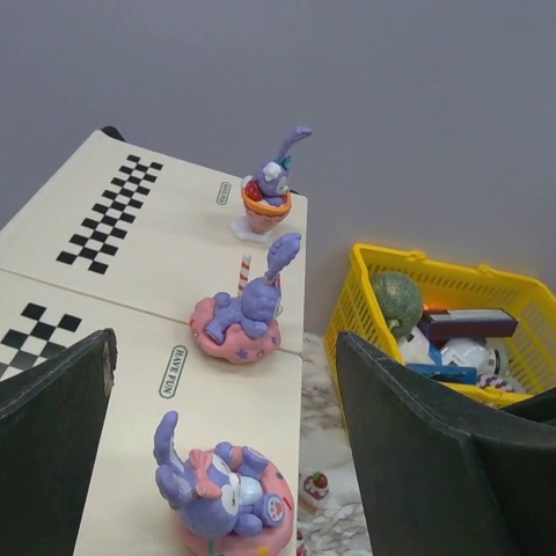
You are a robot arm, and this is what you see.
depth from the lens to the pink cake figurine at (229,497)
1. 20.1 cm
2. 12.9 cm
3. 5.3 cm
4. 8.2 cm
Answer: 1
